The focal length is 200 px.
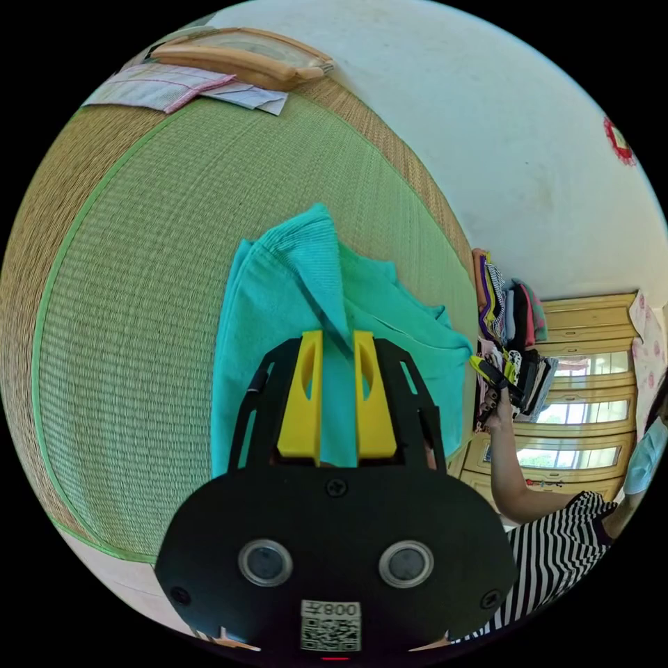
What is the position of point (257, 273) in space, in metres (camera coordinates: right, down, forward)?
(-0.106, -0.090, 0.241)

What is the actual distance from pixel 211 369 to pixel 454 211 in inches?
61.16

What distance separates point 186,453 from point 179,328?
0.520 feet

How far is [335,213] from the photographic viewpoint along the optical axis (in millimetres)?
366

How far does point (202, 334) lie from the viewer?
0.212 m

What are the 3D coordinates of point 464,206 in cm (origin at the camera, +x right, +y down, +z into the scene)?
(84.5, -88.9, 94.5)

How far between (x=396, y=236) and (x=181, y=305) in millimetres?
550

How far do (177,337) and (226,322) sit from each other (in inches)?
2.65

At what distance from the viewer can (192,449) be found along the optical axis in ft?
0.602

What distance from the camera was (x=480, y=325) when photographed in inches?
47.66

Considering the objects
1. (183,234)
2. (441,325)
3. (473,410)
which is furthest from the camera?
(473,410)

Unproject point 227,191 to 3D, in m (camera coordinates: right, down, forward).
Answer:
(-0.171, -0.233, 0.224)

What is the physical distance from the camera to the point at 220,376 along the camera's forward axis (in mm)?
206

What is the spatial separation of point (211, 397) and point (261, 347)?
0.308ft

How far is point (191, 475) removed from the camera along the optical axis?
0.570 feet

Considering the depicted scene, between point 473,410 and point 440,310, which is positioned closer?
point 440,310

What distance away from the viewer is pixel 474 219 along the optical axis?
3.322 ft

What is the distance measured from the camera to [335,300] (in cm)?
26.8

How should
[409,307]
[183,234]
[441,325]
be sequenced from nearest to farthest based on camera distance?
[183,234], [409,307], [441,325]

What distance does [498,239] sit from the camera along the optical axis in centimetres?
108.4

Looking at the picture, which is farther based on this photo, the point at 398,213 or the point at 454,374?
the point at 454,374

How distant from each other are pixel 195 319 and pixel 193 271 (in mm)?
65

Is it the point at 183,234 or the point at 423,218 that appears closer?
the point at 183,234
